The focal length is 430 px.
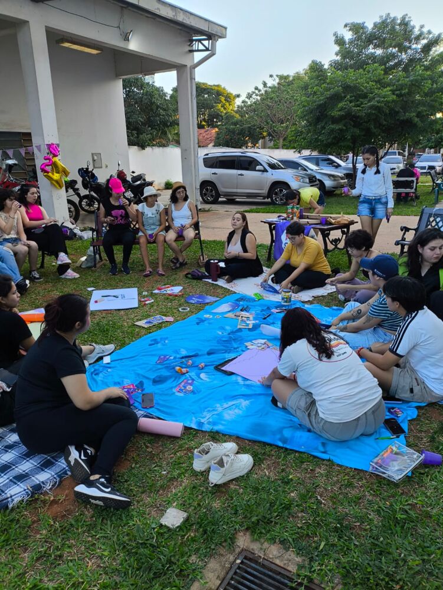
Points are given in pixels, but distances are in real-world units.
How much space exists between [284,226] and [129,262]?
2.66 m

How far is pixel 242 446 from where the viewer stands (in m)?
2.71

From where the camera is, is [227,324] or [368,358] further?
[227,324]

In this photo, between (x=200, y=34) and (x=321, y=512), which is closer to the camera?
(x=321, y=512)

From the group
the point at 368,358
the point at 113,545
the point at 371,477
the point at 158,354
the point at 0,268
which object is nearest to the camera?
the point at 113,545

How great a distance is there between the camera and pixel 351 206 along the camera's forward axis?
13.1 metres

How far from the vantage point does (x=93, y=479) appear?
2266 millimetres

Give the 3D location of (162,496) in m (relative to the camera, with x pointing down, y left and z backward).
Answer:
(1.09, 0.32, -2.32)

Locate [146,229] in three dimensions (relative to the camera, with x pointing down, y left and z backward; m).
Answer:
(-1.01, 1.15, -6.58)

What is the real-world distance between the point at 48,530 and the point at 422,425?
234cm

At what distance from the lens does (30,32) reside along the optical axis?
22.7ft

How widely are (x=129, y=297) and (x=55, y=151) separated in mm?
3622

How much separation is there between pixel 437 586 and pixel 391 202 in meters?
5.30

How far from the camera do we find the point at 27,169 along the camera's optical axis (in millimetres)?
9586

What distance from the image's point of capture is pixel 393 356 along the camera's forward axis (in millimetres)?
2859

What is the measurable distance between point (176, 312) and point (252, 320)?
942 mm

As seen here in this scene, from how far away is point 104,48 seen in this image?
420 inches

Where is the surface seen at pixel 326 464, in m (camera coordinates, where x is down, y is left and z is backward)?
(1.00, -0.62, -2.52)

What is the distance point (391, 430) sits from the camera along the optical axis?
2.74 metres

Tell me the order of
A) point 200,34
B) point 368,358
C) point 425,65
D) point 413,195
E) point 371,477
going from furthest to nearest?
point 425,65 > point 413,195 > point 200,34 > point 368,358 > point 371,477

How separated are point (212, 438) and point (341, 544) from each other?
1042 millimetres

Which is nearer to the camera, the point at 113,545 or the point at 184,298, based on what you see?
the point at 113,545

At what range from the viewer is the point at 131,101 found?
2102 cm
